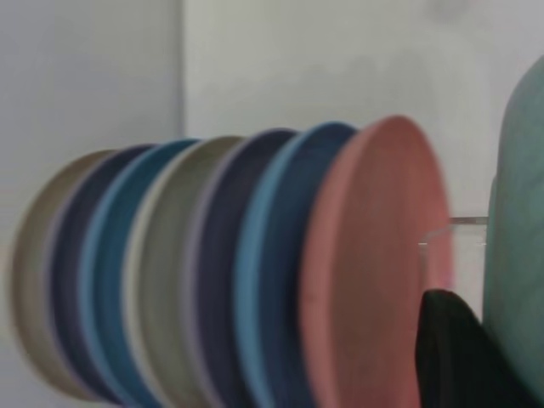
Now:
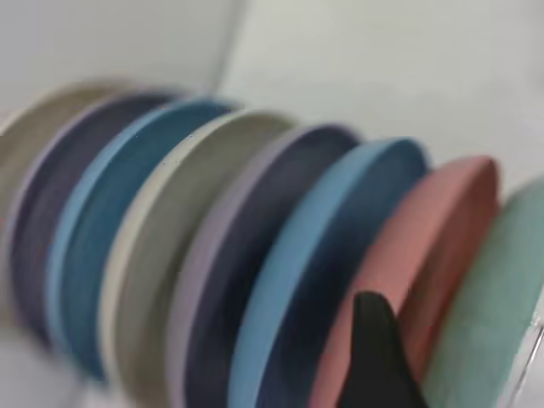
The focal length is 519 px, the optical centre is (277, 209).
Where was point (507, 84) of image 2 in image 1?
[464, 47]
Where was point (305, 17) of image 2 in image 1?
[277, 48]
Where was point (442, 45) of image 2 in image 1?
[399, 32]
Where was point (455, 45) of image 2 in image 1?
[409, 29]
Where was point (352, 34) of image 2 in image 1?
[321, 49]
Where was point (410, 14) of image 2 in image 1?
[364, 15]
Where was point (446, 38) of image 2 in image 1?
[400, 25]
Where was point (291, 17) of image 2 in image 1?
[266, 52]
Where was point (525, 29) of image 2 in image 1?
out of view
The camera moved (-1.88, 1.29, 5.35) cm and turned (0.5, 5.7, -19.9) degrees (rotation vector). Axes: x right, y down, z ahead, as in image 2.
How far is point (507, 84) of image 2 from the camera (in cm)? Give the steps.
Match in image 1: (464, 47)
Lens distortion: small
Without the rotation = (464, 47) rotated by (-0.5, -5.7, 19.9) degrees = (449, 119)
Parallax in x = 449 - 507 = -58 px
Pixels from centre = 449 - 277 = 172 px
Depth = (focal length * move right - pixels from centre * move ahead) / parallax = (519 * (-1.88) - 172 * 5.35) / (-58) = (-975.72 - 920.2) / (-58) = -1895.92 / (-58) = 32.7 cm
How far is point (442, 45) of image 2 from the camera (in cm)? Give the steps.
Match in image 1: (399, 32)
Lens distortion: small
Without the rotation = (399, 32) rotated by (-0.5, -5.7, 19.9) degrees = (397, 83)
Parallax in x = 397 - 442 = -45 px
Pixels from centre = 397 - 277 = 120 px
Depth = (focal length * move right - pixels from centre * move ahead) / parallax = (519 * (-1.88) - 120 * 5.35) / (-45) = (-975.72 - 642) / (-45) = -1617.72 / (-45) = 35.9 cm
